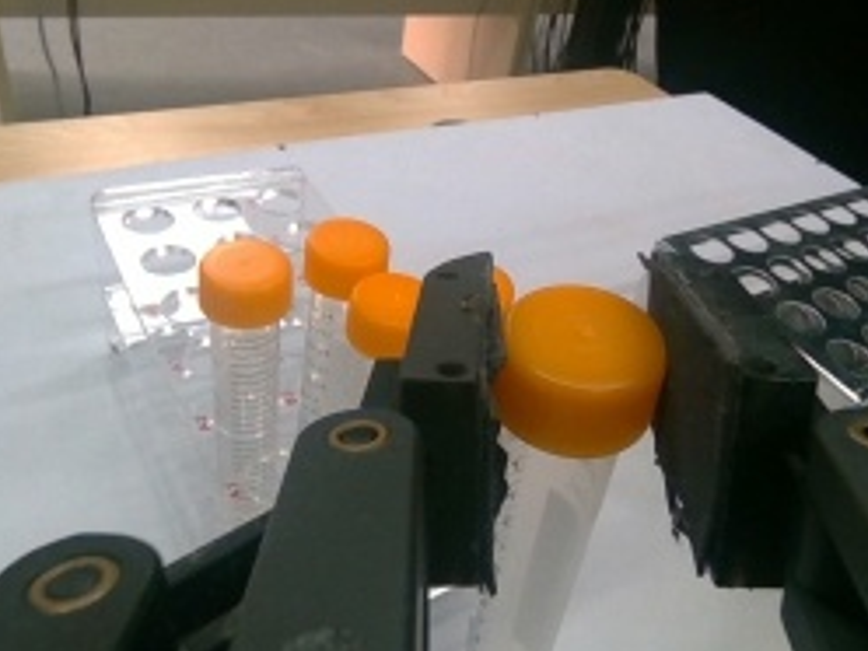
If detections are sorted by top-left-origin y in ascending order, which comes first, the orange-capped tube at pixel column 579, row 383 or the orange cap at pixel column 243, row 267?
the orange cap

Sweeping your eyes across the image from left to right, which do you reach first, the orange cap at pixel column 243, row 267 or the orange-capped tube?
the orange cap

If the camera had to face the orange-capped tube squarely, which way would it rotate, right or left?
right

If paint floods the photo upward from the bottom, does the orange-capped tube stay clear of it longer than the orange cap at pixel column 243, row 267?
no

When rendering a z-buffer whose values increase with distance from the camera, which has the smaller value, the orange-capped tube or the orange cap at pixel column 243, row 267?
the orange-capped tube

